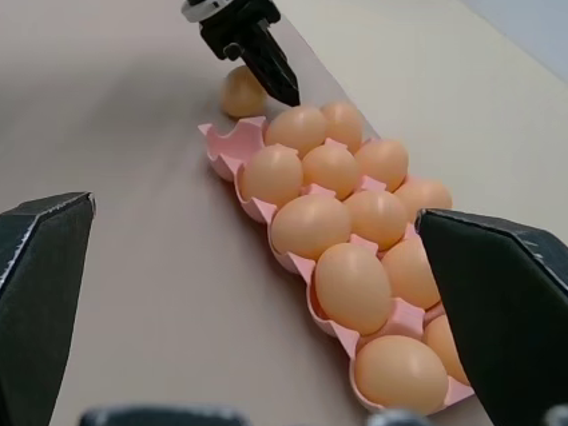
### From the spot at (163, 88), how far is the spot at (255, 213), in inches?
Roughly 6.8 inches

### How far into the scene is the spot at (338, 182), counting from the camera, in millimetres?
Roughly 354 millimetres

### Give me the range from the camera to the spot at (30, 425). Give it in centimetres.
Roughly 6.7 centimetres

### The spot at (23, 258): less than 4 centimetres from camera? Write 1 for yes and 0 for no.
0

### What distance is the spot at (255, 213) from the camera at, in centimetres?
Roughly 33.0 centimetres

